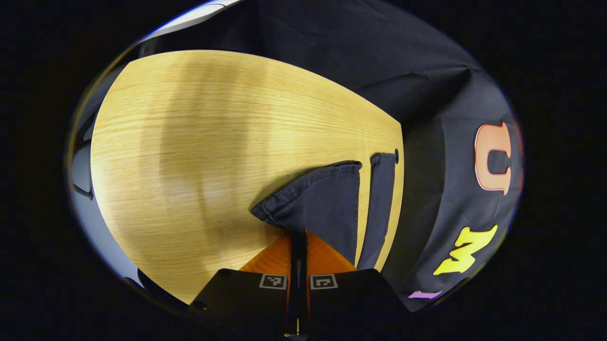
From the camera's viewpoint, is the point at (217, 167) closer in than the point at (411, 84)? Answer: yes
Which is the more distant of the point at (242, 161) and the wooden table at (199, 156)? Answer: the point at (242, 161)
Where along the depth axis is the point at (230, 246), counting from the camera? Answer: approximately 0.104 m
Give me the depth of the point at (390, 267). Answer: approximately 0.545 m
